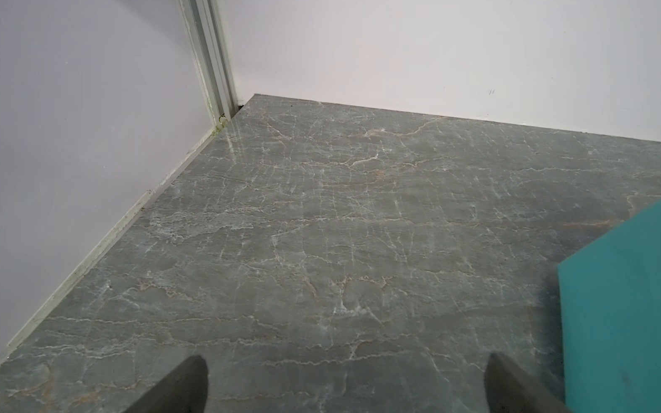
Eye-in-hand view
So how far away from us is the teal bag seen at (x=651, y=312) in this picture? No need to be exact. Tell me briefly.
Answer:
Close to 128 millimetres.
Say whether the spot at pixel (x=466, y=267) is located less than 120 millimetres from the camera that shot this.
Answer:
No.
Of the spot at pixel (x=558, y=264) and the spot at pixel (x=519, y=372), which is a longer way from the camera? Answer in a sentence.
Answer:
I think the spot at pixel (x=558, y=264).
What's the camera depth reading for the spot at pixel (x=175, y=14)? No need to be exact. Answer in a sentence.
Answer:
Its depth is about 379 millimetres.
